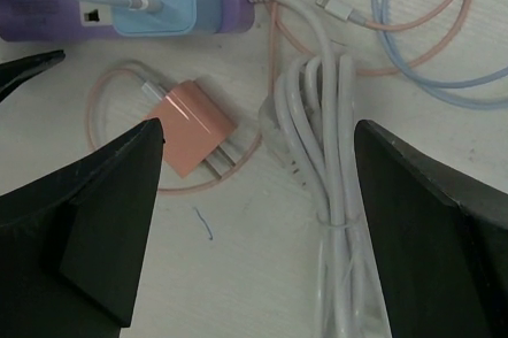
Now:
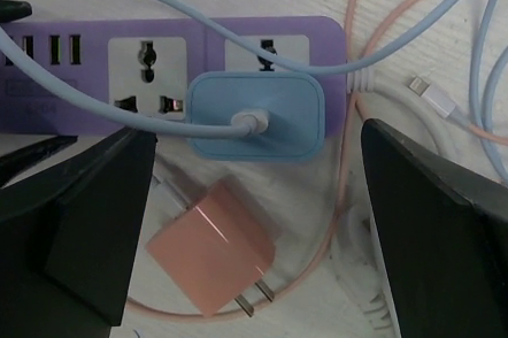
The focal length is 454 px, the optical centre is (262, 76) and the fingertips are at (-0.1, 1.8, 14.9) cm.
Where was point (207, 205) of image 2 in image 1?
[175, 91]
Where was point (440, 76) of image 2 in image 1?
out of view
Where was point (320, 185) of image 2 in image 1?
[264, 81]
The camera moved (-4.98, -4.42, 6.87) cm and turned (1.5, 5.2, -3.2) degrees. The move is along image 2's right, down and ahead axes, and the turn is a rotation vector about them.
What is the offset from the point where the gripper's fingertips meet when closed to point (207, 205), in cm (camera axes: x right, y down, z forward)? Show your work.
In image 1: (175, 91)
Lens distortion: small
Corrected for the turn = (175, 91) rotated by (-1.5, -5.2, 3.2) degrees = (130, 97)
Disparity in y = 97 - 205 = -108 px
Pixels from centre = 97 - 76 = 21 px
Depth = (focal length · move down - pixels from centre · move ahead) / disparity = (454 · (-4.42) - 21 · 6.87) / (-108) = (-2006.68 - 144.27) / (-108) = -2150.95 / (-108) = 19.9 cm
Right of the camera = (x - centre x) · depth / focal length = (207 - 262) · 19.9 / 454 = -2.4 cm
Down from the camera = (y - centre y) · depth / focal length = (205 - 76) · 19.9 / 454 = 5.7 cm
From the fingertips = (right, down, depth) - fingertips = (-2.4, 5.7, 19.9) - (-0.1, 1.8, 14.9) = (-2.3, 3.9, 5.0) cm
Is that point where the fingertips would close? no
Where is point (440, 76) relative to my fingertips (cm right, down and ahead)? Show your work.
In image 1: out of view, so can't triangulate
Depth by eye ≈ 19.9 cm
Right of the camera = (x - centre x) · depth / focal length = (440 - 262) · 19.9 / 454 = 7.8 cm
Down from the camera = (y - centre y) · depth / focal length = (76 - 76) · 19.9 / 454 = 0.0 cm
From the fingertips = (right, down, depth) - fingertips = (7.8, 0.0, 19.9) - (-0.1, 1.8, 14.9) = (7.9, -1.8, 5.0) cm
Is that point where the fingertips would close? no
